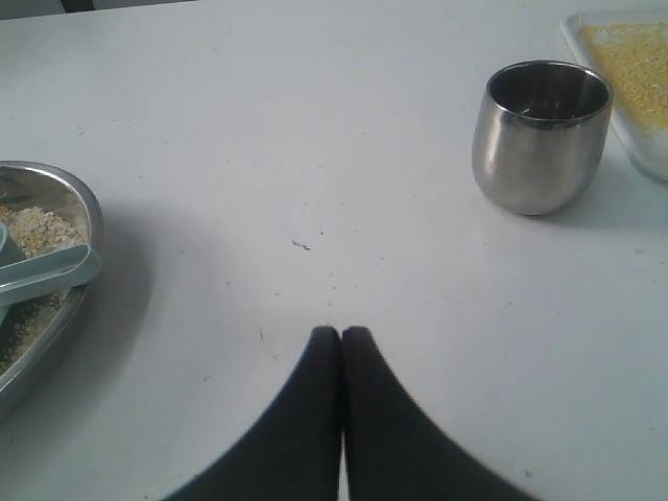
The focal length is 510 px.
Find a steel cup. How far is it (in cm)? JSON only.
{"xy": [538, 141], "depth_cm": 28.1}
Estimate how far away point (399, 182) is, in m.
0.366
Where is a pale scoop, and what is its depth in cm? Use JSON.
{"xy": [47, 273], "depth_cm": 26.7}
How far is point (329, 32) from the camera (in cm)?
55.6
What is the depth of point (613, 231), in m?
0.315
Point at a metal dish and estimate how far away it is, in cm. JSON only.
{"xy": [89, 214], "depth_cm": 30.1}
